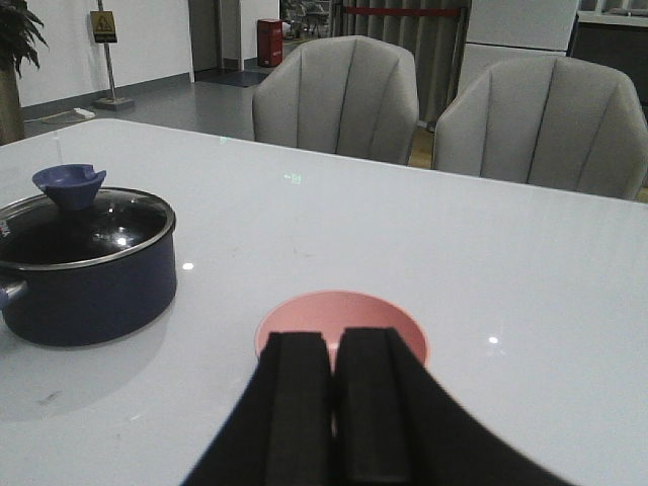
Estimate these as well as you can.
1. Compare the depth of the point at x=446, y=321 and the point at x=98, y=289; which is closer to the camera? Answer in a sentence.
The point at x=98, y=289 is the nearer one.
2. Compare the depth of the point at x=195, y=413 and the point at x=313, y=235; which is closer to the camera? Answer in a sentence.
The point at x=195, y=413 is the nearer one.
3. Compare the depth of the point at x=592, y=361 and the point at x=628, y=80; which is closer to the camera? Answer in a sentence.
The point at x=592, y=361 is the nearer one.
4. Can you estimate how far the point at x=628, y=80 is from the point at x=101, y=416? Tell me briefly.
About 1.266 m.
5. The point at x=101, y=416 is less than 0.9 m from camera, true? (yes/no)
yes
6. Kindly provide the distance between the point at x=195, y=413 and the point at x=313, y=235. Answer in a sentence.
It comes to 0.321 m.
